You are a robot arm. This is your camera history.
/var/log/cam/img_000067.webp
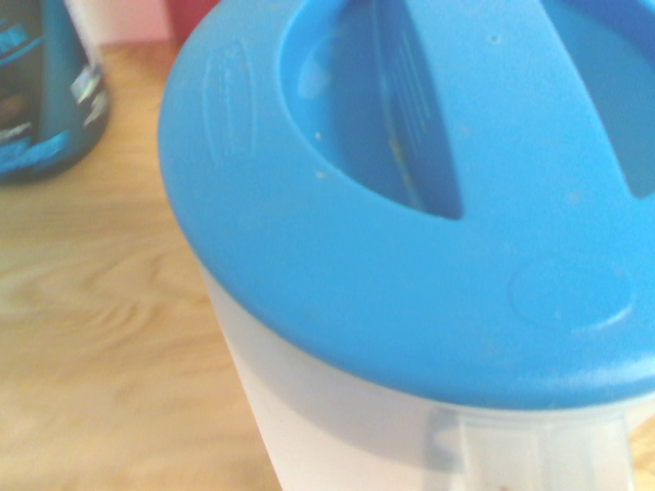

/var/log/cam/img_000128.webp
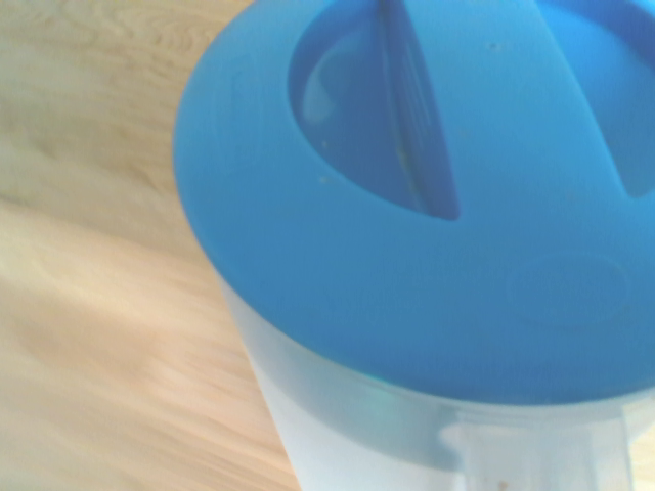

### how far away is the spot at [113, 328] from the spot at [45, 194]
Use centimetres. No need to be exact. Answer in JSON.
{"estimate_cm": 13}

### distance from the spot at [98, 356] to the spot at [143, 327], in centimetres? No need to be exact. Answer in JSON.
{"estimate_cm": 4}

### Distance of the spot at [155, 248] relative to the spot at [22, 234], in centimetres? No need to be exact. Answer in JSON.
{"estimate_cm": 10}

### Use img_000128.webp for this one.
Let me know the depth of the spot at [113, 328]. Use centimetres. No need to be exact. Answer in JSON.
{"estimate_cm": 45}

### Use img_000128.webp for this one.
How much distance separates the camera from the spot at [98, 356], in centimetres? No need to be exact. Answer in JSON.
{"estimate_cm": 44}

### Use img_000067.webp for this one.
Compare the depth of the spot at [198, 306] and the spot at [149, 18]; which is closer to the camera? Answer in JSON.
{"estimate": "spot at [198, 306]"}

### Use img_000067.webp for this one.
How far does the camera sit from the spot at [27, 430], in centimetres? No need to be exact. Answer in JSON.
{"estimate_cm": 31}

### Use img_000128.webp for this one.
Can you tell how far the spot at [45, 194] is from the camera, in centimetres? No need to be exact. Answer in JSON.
{"estimate_cm": 50}

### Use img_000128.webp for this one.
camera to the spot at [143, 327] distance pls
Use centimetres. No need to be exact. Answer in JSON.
{"estimate_cm": 45}

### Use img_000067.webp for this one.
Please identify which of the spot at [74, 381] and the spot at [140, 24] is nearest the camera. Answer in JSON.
{"estimate": "spot at [74, 381]"}

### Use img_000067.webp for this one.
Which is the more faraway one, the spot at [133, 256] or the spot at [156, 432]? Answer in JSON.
{"estimate": "spot at [133, 256]"}

